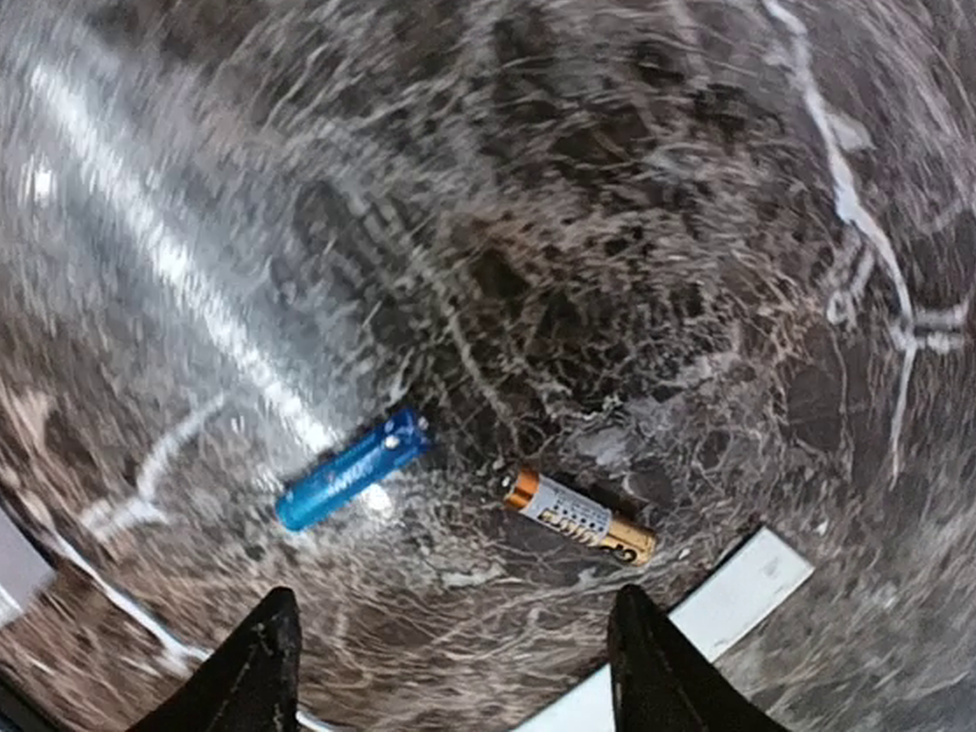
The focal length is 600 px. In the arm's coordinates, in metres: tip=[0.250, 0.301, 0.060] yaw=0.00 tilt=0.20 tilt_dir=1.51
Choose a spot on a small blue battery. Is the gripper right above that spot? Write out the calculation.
Small blue battery: pixel (395, 441)
Where the gripper would land: (452, 482)
Gap right in the image ≈ -0.012 m
Gap up in the image ≈ 0.016 m
Image right, in the arm's axes = (cos(yaw), sin(yaw)) = (cos(0.00), sin(0.00)) = (1.000, 0.000)
Image up, in the arm's axes = (-sin(yaw), cos(yaw)) = (0.000, 1.000)
Move = gap right · image right + gap up · image up = -0.012 · (1.000, 0.000) + 0.016 · (0.000, 1.000) = (-0.012, 0.016) m
Goal = tip + move = (0.250, 0.301) + (-0.012, 0.016) = (0.238, 0.317) m
Distance to move = √((-0.012)² + 0.016²) = 0.02000 m
Lined up (within 0.02 m)? 0.02000 ≥ 0.02, so no
